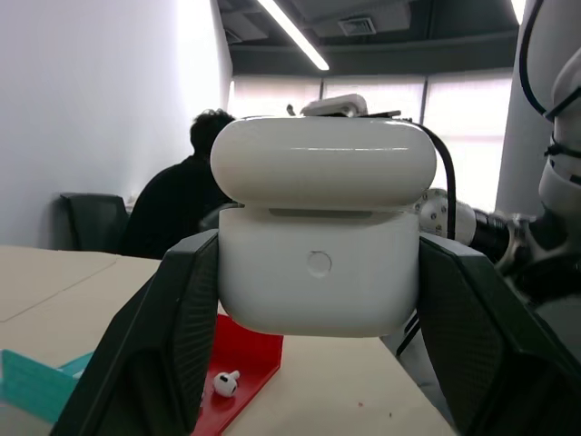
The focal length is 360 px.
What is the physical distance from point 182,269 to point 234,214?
0.022 meters

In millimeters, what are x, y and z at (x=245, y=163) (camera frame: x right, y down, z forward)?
(-10, -13, 80)

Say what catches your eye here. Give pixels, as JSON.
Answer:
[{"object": "seated person", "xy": [182, 203]}]

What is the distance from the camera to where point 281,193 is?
0.269ft

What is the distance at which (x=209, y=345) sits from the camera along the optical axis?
0.265 feet

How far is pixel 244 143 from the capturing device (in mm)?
81

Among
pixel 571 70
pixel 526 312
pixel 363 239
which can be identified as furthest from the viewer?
pixel 571 70

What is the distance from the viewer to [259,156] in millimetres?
80

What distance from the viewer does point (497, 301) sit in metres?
0.064

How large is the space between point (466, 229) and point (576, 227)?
0.283 ft

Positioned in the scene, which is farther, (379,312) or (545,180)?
(545,180)

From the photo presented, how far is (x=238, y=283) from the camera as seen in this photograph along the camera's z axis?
0.288 feet

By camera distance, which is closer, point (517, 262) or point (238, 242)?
point (238, 242)

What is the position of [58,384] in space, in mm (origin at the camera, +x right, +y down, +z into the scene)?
(-146, 105, 223)

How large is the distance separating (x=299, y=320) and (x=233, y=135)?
0.151ft

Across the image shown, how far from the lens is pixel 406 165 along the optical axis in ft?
0.253

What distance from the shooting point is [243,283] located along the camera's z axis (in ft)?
0.286
